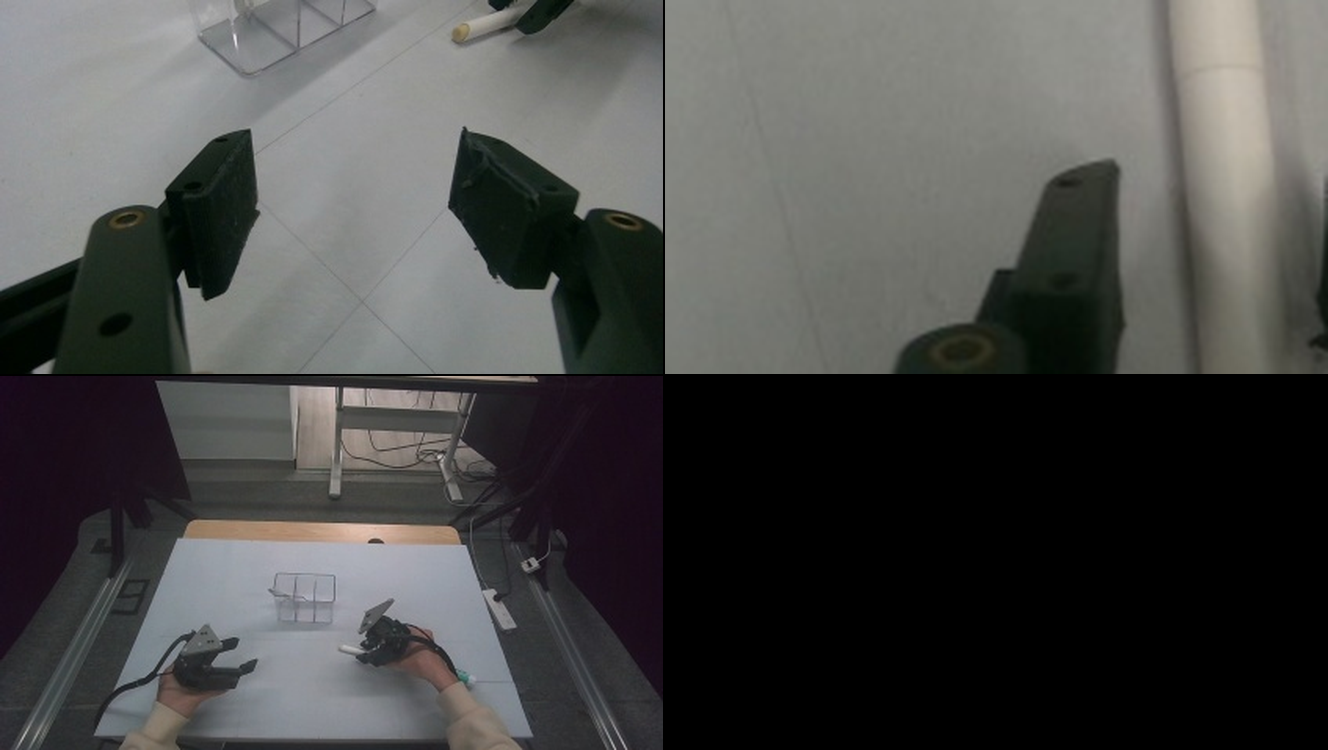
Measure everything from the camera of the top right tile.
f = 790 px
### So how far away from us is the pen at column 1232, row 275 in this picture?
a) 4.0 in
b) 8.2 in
a

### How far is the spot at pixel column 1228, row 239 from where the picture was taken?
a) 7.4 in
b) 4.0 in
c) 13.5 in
b

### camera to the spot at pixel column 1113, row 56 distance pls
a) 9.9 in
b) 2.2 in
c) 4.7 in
c

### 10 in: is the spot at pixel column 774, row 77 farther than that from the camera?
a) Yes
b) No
b

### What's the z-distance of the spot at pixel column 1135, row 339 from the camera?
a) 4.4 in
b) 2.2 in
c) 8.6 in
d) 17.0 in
a

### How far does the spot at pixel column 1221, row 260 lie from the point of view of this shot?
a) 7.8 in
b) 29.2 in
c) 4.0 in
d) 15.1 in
c

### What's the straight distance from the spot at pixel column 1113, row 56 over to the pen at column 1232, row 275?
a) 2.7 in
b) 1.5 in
b

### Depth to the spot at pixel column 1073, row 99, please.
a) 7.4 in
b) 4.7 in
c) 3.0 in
b

